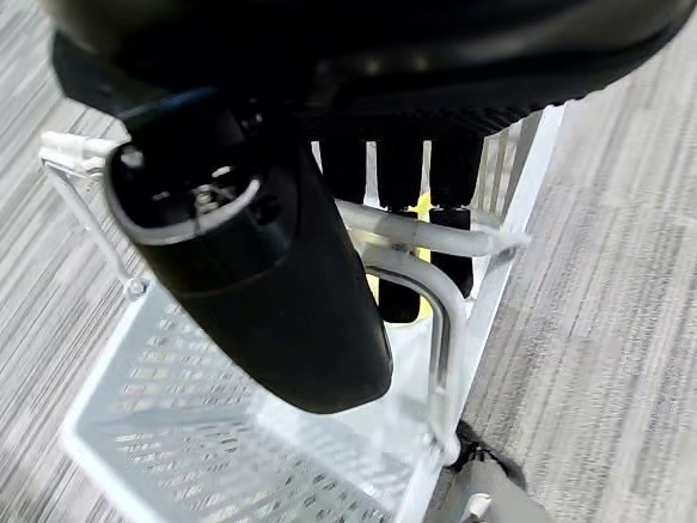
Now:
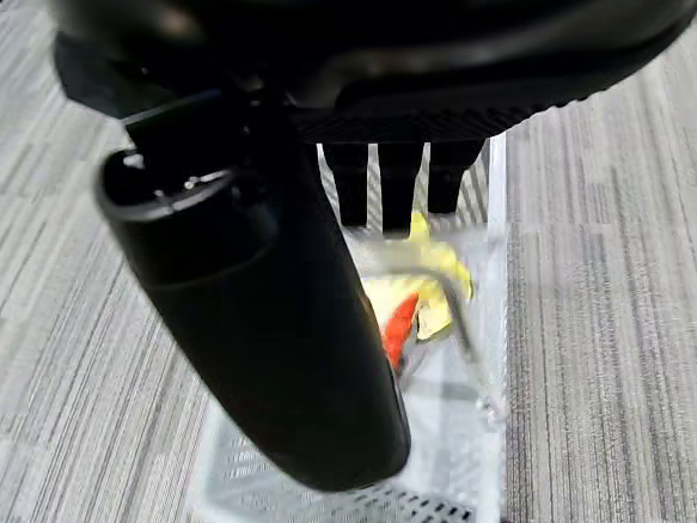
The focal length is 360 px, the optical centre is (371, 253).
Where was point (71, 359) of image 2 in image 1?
hidden
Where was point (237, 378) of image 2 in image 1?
on the gripper
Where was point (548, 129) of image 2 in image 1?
[666, 102]
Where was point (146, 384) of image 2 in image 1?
hidden
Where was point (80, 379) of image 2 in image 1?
hidden
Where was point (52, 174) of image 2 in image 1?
hidden
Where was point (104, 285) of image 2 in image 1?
hidden
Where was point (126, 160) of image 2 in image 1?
on the gripper
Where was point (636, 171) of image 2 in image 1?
out of view
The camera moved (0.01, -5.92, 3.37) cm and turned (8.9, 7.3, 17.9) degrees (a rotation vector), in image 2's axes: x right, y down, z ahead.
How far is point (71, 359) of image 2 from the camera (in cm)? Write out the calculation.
Same point in image 1: hidden, so can't triangulate
Depth by eye: about 77.1 cm
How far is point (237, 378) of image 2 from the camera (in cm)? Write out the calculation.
Same point in image 1: it moves with the camera, so can't triangulate
Depth by eye: about 6.6 cm
